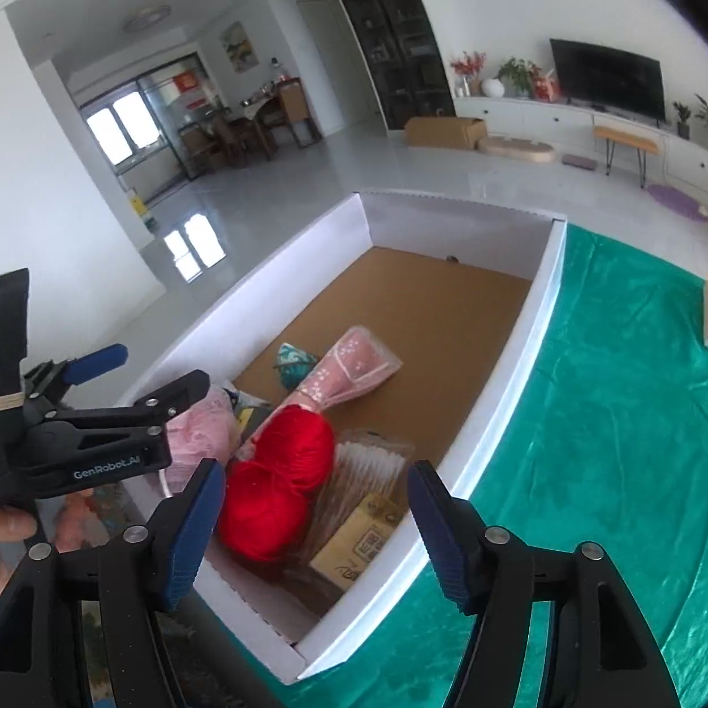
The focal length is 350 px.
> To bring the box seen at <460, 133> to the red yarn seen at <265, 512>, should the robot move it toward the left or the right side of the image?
left
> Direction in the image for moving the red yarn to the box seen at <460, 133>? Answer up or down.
up
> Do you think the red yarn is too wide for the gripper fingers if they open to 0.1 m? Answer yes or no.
no
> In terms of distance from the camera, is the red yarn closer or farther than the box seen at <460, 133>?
closer
